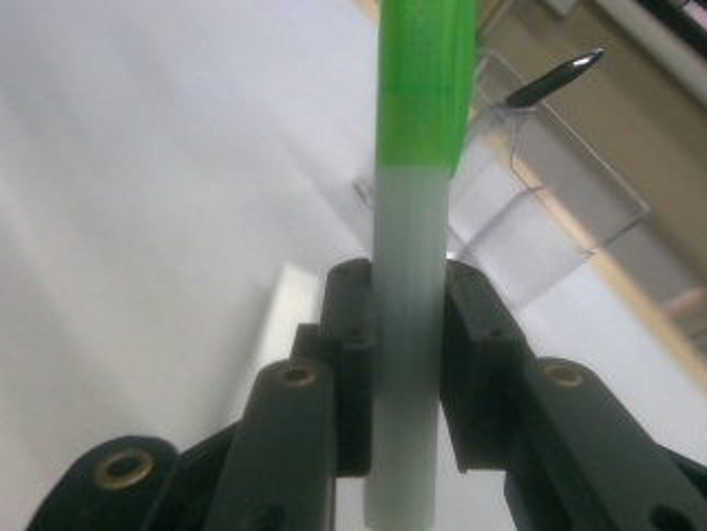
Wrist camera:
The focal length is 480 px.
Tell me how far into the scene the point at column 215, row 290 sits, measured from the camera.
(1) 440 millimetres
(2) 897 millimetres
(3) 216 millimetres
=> 3
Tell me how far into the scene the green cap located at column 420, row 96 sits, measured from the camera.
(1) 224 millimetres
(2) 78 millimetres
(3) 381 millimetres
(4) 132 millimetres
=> 2
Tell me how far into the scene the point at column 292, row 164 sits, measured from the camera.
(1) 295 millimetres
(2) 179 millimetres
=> 1
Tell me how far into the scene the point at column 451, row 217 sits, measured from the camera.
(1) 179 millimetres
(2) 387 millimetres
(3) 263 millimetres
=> 3
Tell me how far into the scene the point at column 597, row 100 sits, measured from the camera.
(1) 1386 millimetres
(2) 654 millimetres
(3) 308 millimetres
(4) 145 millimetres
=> 1
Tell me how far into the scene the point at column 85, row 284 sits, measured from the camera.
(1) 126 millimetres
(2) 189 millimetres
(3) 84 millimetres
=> 2
